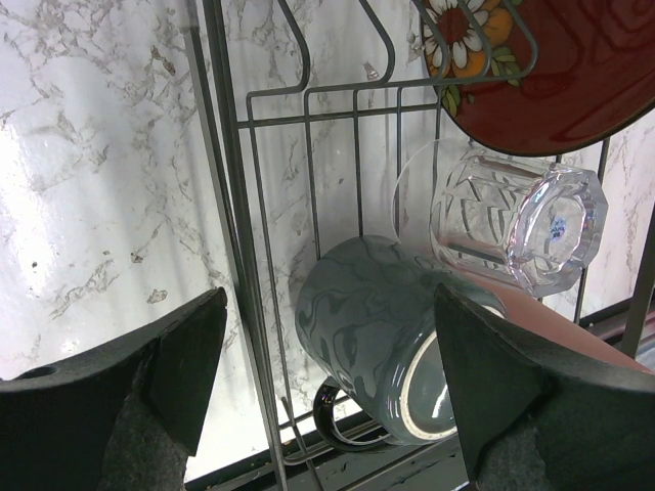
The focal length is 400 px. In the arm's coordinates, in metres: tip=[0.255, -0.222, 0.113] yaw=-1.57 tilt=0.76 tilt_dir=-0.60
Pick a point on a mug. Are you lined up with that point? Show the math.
Mug: pixel (364, 307)
Spot straight below the gripper: (248, 236)
Offset right in the image ≈ 0.032 m
Offset up in the image ≈ -0.021 m
Image right, in the arm's axes = (cos(yaw), sin(yaw)) = (cos(-1.57), sin(-1.57)) = (0.001, -1.000)
Image up, in the arm's axes = (-sin(yaw), cos(yaw)) = (1.000, 0.001)
Move = offset right × image right + offset up × image up = 0.032 × (0.001, -1.000) + (-0.021) × (1.000, 0.001) = (-0.021, -0.032) m
New position = tip + move = (0.255, -0.222) + (-0.021, -0.032) = (0.234, -0.254) m
Length of the move = √((-0.021)² + (-0.032)²) = 0.038 m
Lined up (within 0.02 m)? 0.038 ≥ 0.02, so no
